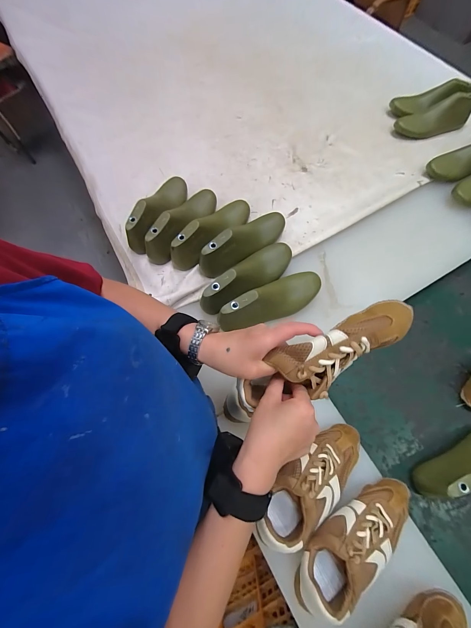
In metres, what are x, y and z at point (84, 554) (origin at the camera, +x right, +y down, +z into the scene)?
(-0.082, 0.130, 0.139)

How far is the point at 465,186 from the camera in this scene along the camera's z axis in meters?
0.69

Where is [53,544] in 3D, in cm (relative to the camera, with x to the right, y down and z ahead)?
(-9.5, 11.9, 13.3)

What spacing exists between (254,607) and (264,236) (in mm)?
866

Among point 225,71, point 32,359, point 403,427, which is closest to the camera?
point 32,359

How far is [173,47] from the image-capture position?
3.077 feet

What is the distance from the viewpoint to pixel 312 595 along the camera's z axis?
35.0 cm

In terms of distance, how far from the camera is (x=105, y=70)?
954 mm

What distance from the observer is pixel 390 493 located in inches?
16.67

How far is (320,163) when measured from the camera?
773 mm

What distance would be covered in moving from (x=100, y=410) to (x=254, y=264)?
0.44 m

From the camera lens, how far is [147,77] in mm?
933

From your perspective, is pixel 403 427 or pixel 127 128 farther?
pixel 127 128

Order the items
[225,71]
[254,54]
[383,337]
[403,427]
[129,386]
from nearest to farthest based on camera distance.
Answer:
[129,386], [383,337], [403,427], [225,71], [254,54]

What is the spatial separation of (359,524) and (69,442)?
1.466ft

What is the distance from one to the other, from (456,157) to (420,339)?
0.55 metres

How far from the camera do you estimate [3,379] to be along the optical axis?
0.14 m

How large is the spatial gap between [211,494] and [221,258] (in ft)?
1.44

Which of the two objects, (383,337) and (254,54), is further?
(254,54)

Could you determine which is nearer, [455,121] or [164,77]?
[455,121]

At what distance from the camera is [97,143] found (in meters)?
0.80

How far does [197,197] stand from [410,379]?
0.67m

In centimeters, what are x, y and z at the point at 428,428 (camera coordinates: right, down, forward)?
(40.5, 23.9, 53.7)
